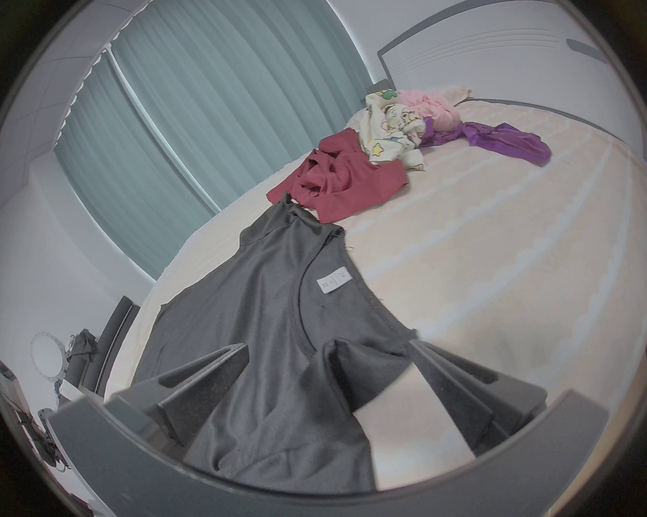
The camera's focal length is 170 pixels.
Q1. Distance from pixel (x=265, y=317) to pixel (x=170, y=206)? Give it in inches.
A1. around 78.2 inches

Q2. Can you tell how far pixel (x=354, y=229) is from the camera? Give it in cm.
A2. around 23.3 centimetres

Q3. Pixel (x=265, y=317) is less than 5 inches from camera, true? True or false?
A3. false

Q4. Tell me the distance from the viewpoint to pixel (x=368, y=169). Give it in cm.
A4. around 27.1 centimetres

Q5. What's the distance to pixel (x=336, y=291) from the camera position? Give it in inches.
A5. around 6.8 inches

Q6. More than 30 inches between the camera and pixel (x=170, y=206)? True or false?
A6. true

